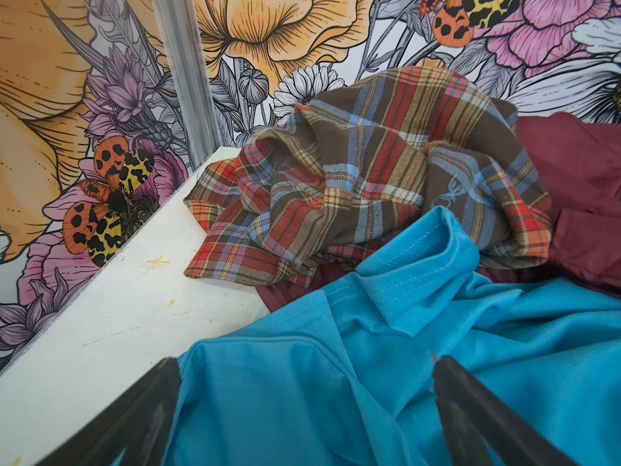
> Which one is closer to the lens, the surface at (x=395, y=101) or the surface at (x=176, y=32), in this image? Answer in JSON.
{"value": "surface at (x=395, y=101)"}
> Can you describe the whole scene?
A bright blue piece of fabric lies in front, with a crumpled plaid one behind it and a maroon one to the right, all on a white surface with a few marks. Behind them is a backdrop printed with large orange and pink flowers and spotted butterfly-like shapes. Two dark gripper fingers reach in from the bottom of the view.
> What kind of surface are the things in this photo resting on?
A scuffed white surface
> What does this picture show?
Crumpled fabric items in plaid, bright blue and maroon lie on a white surface in front of a floral-patterned backdrop, with dark gripper fingers at the bottom edge.
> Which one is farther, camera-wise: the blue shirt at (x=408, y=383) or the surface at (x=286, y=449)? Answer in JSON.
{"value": "blue shirt at (x=408, y=383)"}
